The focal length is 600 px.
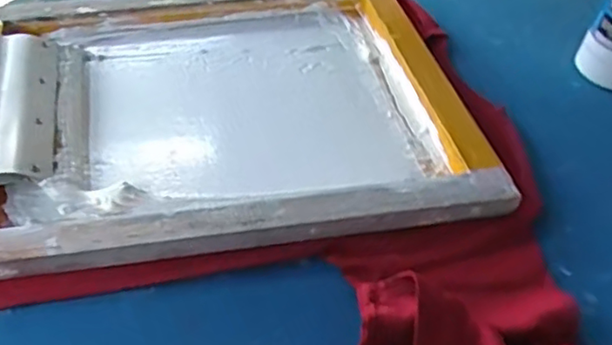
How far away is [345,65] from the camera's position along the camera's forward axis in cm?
83.5

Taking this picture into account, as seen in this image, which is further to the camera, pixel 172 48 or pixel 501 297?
pixel 172 48

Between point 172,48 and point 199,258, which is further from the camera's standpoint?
point 172,48

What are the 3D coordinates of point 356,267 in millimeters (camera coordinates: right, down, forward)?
(48, 93, 607)

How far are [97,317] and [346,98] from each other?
414mm

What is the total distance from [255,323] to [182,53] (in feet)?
1.423

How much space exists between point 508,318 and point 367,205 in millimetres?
163

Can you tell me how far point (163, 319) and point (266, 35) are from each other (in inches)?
18.56

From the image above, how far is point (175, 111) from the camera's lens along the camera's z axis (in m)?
0.755

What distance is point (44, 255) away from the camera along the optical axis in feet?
1.817

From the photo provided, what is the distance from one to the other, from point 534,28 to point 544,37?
22 mm

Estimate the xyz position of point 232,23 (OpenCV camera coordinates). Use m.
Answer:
(-0.111, -0.224, 0.881)

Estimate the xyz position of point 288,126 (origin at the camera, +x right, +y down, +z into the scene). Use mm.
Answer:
(-23, -57, 750)

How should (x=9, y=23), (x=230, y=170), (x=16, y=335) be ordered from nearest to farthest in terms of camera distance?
(x=16, y=335)
(x=230, y=170)
(x=9, y=23)

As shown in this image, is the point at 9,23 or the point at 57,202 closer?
the point at 57,202

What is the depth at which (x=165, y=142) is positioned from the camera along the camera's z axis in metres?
0.713

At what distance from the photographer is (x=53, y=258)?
0.558 meters

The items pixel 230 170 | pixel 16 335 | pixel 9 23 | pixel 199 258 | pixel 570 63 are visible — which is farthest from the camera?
pixel 570 63

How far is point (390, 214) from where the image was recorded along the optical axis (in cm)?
62.9

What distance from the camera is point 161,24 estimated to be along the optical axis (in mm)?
864

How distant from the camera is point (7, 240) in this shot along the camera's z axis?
55.5 cm

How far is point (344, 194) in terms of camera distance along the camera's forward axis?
634 millimetres

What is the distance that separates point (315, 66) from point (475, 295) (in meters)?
0.379
